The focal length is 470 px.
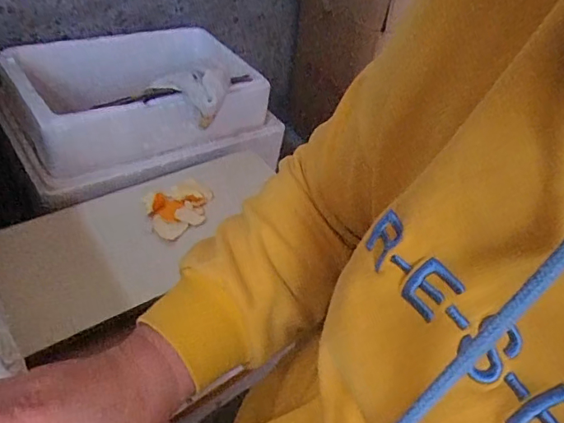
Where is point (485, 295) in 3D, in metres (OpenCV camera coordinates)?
(0.078, 0.032, 0.178)

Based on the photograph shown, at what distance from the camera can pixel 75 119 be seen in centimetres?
71.7

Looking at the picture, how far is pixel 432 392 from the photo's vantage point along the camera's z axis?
0.167 m

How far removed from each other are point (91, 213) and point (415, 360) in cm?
66.0

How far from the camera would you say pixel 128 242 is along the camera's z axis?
0.716 metres

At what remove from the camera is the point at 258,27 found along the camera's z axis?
1.208 metres

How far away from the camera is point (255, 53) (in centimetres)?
124.9

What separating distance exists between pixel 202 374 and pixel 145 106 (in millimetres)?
561

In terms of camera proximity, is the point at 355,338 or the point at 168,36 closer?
the point at 355,338

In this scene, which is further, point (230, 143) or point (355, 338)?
point (230, 143)

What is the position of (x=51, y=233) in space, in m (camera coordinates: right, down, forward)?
(-0.343, 0.032, 0.699)

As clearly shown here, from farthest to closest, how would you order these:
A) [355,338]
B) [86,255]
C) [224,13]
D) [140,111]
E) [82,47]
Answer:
[224,13] > [82,47] > [140,111] > [86,255] > [355,338]

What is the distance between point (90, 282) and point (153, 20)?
630 millimetres

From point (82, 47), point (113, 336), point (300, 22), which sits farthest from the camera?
point (300, 22)

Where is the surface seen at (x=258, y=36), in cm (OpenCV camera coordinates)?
(-6.3, -45.9, 122.4)

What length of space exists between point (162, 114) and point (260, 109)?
0.233 meters

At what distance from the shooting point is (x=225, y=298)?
315 millimetres

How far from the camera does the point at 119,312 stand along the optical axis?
61.9 centimetres

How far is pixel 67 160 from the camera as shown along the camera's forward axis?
2.479 feet

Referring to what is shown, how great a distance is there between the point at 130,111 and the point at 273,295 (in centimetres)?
54.1

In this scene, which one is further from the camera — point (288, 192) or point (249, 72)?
point (249, 72)

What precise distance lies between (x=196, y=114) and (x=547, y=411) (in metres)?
0.748

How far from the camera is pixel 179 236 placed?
2.305 feet
